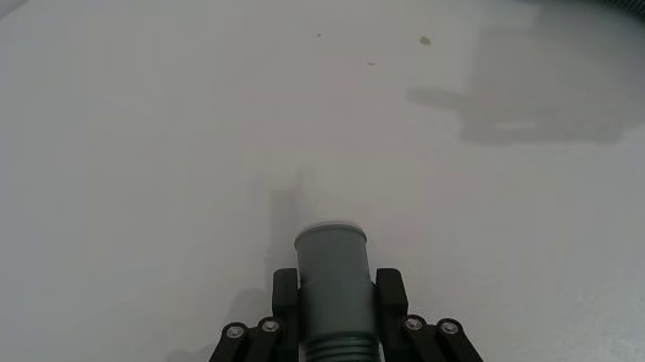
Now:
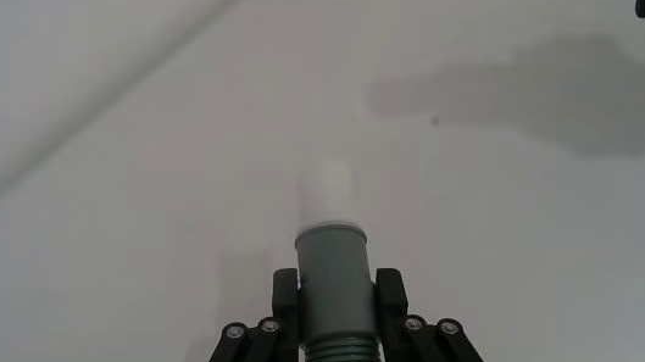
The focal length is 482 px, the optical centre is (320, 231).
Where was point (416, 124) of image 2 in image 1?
[406, 36]
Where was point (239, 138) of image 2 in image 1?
[197, 38]
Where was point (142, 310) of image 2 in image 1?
[68, 230]
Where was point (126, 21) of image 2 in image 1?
out of view
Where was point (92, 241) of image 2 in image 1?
[8, 148]
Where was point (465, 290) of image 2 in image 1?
[455, 223]
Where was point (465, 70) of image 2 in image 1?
out of view
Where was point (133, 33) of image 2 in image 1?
out of view
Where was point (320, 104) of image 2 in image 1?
[294, 5]
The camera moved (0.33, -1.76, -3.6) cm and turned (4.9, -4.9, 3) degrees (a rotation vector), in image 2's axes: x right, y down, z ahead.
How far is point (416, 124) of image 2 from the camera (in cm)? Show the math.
Same point in image 1: (406, 36)
Lens distortion: small
With the camera's turn undone = (406, 36) rotated by (-4.9, 4.9, -3) degrees = (437, 74)
Parallax in y = 74 − 124 = -50 px
Pixels from centre = 74 − 231 = -157 px
Depth = (focal length × move down − pixels from centre × move ahead) ÷ parallax = (482 × (-1.76) − (-157) × (-3.6)) ÷ (-50) = (-848.32 − 565.2) ÷ (-50) = -1413.52 ÷ (-50) = 28.3 cm
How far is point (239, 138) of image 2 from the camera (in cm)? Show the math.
Same point in image 1: (197, 38)
Lens distortion: small
With the camera's turn undone = (197, 38) rotated by (-4.9, 4.9, -3) degrees = (235, 93)
Parallax in y = 93 − 138 = -45 px
Pixels from centre = 93 − 231 = -138 px
Depth = (focal length × move down − pixels from centre × move ahead) ÷ parallax = (482 × (-1.76) − (-138) × (-3.6)) ÷ (-45) = (-848.32 − 496.8) ÷ (-45) = -1345.12 ÷ (-45) = 29.9 cm
